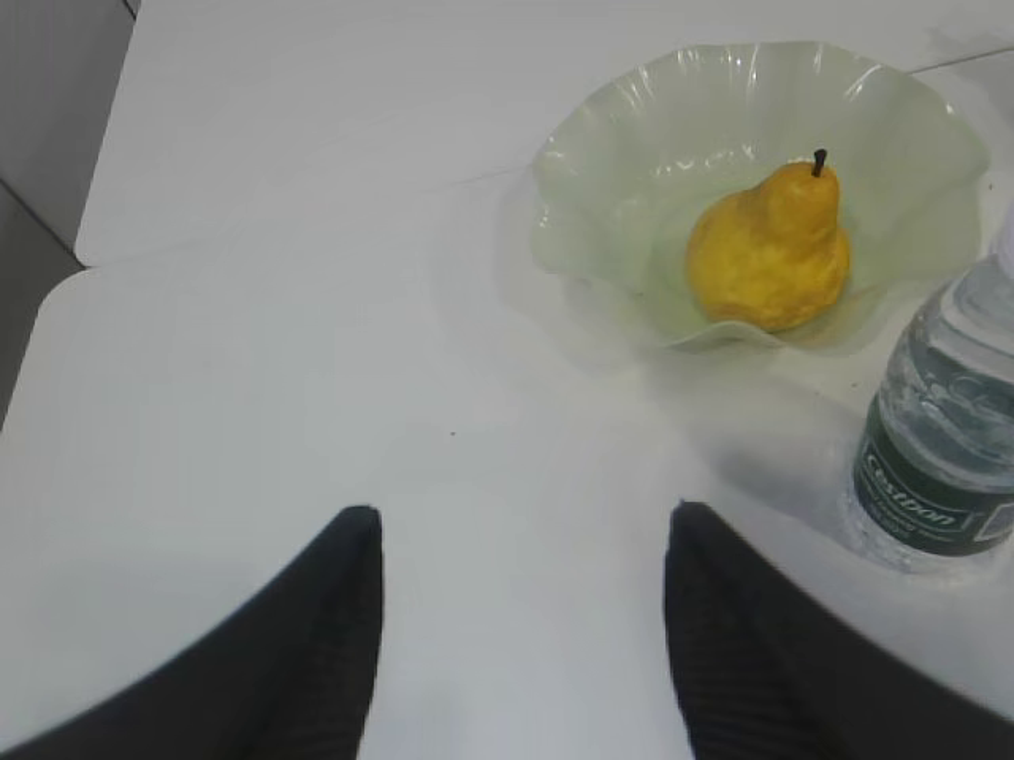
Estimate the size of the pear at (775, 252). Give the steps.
Physical size ~ 7.0 cm
Edge pixels: (693, 294), (838, 222)
Apparent size = sqrt((838 - 693)**2 + (294 - 222)**2) = 162 px
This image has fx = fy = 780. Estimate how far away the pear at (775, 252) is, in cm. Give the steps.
Depth = focal length * physical size / apparent size = 780 * 7.0 / 162 = 33.7 cm
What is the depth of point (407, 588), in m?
0.349
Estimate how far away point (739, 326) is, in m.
0.332
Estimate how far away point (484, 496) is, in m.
0.368
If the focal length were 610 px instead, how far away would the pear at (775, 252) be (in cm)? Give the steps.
Depth = focal length * physical size / apparent size = 610 * 7.0 / 162 = 26.4 cm
